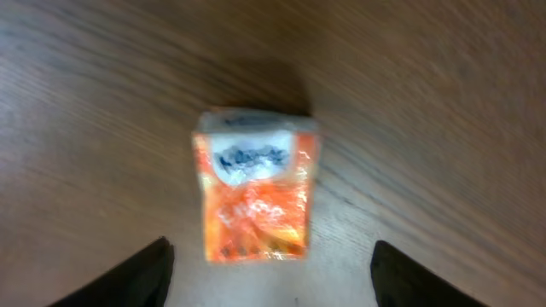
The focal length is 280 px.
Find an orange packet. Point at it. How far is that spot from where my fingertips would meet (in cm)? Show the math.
Where the fingertips would meet: pixel (269, 254), depth ~ 9.5 cm
Orange packet: pixel (254, 145), depth ~ 11.9 cm
Forward = object depth - fingertip depth = 11.9 - 9.5 = 2.4 cm
Right of the fingertips ~ -0.7 cm
Down from the fingertips ~ -3.8 cm
Distance = sqrt(forward**2 + right**2 + down**2) = sqrt(2.4**2 + (-0.7)**2 + (-3.8)**2) = 4.5 cm
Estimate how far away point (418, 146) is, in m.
0.147
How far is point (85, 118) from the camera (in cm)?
13.6
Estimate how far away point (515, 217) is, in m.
0.172
